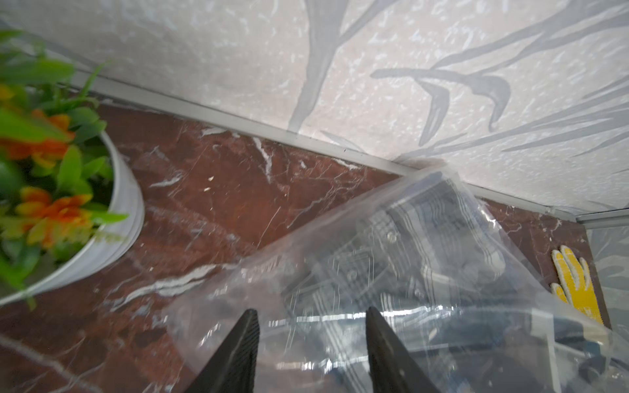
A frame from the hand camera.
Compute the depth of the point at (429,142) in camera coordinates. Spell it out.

thirty-six centimetres

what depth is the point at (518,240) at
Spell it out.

forty-six centimetres

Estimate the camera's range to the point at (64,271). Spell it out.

thirteen centimetres

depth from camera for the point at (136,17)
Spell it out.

twenty-one centimetres

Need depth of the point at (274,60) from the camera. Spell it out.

twenty-four centimetres

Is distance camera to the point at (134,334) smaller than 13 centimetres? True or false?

false

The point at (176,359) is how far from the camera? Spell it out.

twenty-three centimetres

